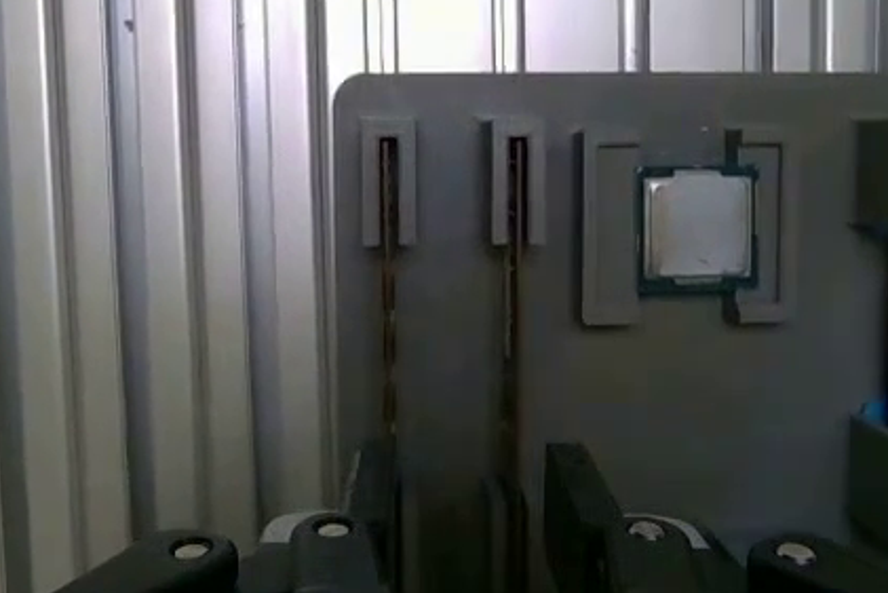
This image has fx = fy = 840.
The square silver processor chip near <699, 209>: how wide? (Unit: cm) 3.2 centimetres.
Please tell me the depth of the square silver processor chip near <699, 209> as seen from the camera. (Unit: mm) 242 millimetres.
